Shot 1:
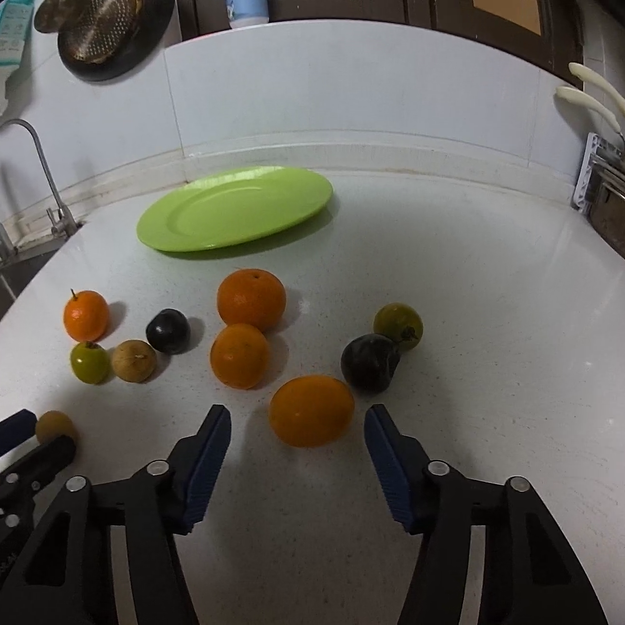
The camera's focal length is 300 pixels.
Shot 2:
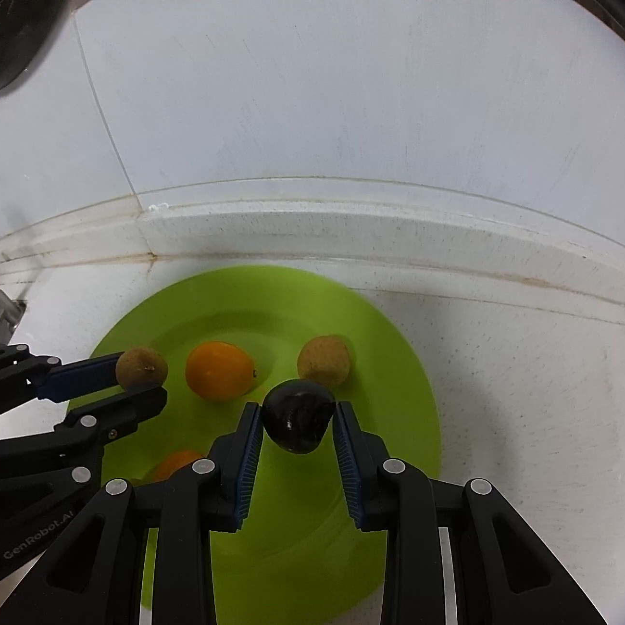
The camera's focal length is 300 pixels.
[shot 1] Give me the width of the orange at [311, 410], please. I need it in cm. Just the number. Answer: 3.7
